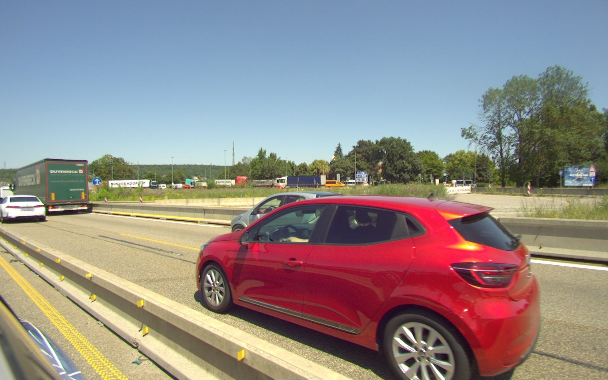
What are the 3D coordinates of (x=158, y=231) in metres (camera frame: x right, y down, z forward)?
(-5.59, 1.63, 12.56)

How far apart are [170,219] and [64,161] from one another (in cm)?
1197

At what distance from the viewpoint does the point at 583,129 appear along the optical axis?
1927 inches

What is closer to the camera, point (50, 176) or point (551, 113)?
point (50, 176)

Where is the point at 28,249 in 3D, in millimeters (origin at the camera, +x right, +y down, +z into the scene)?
(-5602, 1207, 6537)

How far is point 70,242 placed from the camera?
10132mm

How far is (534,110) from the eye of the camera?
5130 cm

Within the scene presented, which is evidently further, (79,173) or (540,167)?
(540,167)

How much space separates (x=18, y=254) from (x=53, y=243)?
107 inches

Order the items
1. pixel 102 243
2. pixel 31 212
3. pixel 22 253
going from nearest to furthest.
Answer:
pixel 22 253 → pixel 102 243 → pixel 31 212

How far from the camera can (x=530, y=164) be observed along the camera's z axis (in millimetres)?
48795

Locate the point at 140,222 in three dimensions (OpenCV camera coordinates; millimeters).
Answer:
(-8335, 1731, 16585)

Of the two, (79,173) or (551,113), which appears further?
(551,113)

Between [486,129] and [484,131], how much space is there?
0.56 m

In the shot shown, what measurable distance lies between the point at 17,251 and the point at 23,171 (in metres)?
27.3

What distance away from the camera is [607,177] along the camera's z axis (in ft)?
167

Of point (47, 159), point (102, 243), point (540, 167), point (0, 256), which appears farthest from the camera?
point (540, 167)

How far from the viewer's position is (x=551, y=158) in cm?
5488

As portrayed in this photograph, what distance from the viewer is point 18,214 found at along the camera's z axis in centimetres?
1627

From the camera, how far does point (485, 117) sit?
2069 inches

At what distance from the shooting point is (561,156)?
54.6 m

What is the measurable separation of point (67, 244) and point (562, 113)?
60714 mm

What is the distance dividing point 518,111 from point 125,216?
57.1 m
